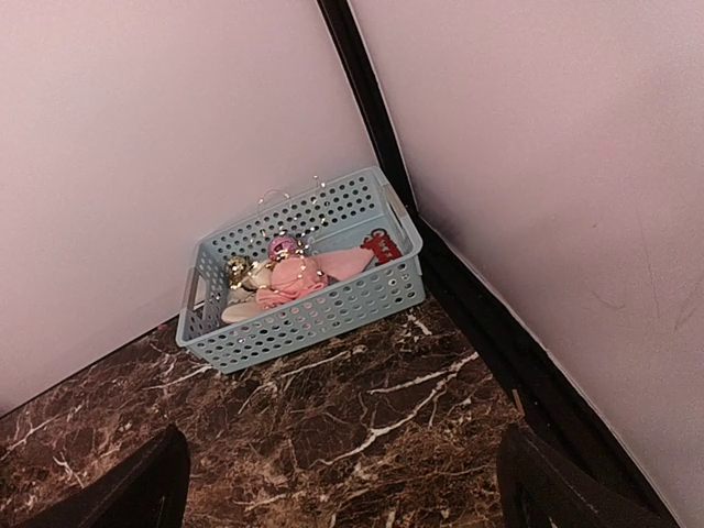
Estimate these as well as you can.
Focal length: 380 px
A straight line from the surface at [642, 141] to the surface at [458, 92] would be 191 mm long.
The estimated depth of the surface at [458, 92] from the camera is 303 mm.
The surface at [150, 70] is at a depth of 394 mm.
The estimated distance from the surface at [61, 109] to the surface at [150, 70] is 135 mm.
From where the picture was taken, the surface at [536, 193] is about 270 mm away.
